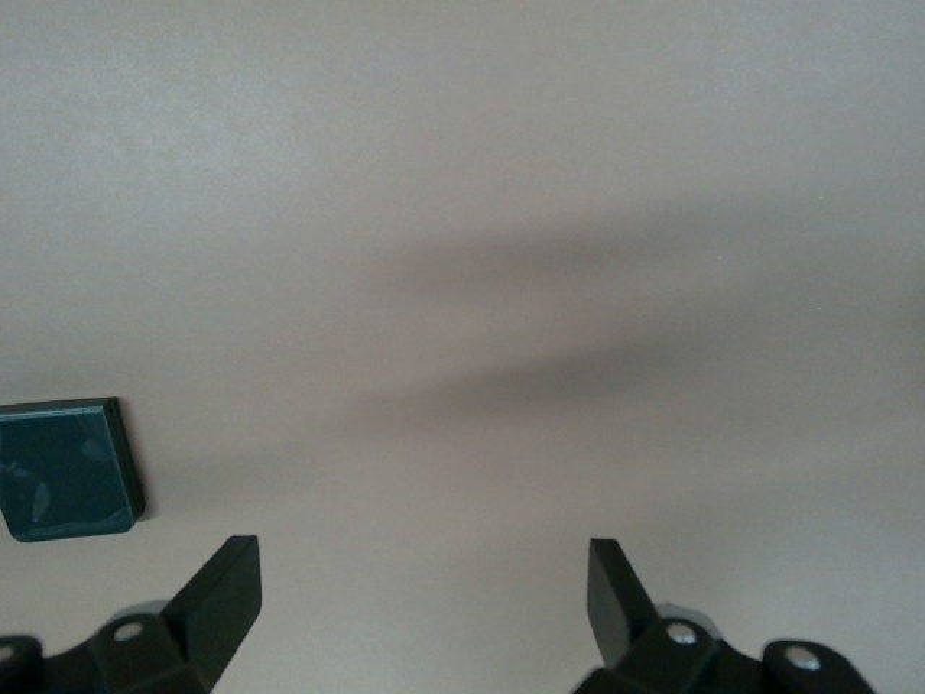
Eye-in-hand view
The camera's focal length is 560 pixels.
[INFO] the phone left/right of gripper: left
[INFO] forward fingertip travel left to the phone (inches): 6.2
